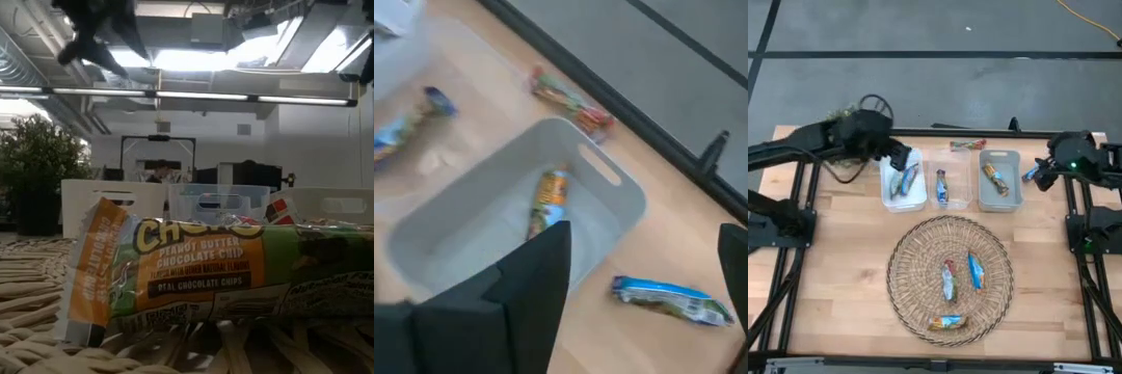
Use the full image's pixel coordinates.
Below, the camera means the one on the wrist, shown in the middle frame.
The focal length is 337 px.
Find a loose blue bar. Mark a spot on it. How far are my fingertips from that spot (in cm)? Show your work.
Where the fingertips would meet: pixel (644, 242), depth ≈ 10.9 cm
Loose blue bar: pixel (672, 297), depth ≈ 33.1 cm
Forward = object depth - fingertip depth = 33.1 - 10.9 = 22.2 cm
Right of the fingertips ≈ 5.0 cm
Down from the fingertips ≈ 9.3 cm
Straight-line distance = √(forward² + right² + down²) = √(22.2² + 5.0² + 9.3²) = 24.6 cm
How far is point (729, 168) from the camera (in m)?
1.47
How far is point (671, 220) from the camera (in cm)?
39.5
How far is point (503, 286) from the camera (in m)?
0.07
